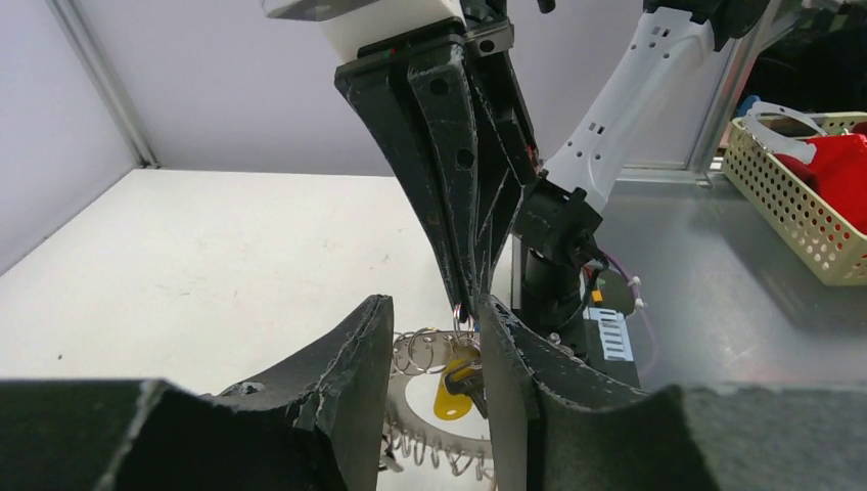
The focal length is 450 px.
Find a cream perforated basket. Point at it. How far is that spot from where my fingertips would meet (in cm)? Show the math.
Where the fingertips would meet: pixel (434, 304), depth ≈ 14.9 cm
Cream perforated basket: pixel (820, 235), depth ≈ 52.1 cm
Forward = object depth - fingertip depth = 52.1 - 14.9 = 37.2 cm
Right of the fingertips ≈ 45.6 cm
Down from the fingertips ≈ -3.4 cm
Distance = sqrt(forward^2 + right^2 + down^2) = sqrt(37.2^2 + 45.6^2 + (-3.4)^2) = 58.9 cm
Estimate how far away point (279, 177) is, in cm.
75.0
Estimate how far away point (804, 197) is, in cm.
54.2
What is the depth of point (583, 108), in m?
0.689
